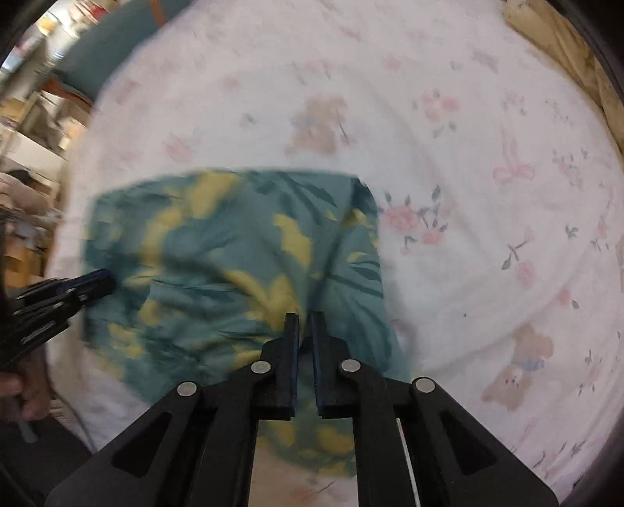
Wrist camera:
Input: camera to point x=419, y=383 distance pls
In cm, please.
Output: 6.5 cm
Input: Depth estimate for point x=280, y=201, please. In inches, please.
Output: 5.4 in
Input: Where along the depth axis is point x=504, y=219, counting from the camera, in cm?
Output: 12.8 cm
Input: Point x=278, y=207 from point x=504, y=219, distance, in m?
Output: 0.160 m
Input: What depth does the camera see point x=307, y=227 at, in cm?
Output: 13.1 cm
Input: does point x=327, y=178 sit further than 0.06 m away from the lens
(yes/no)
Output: yes
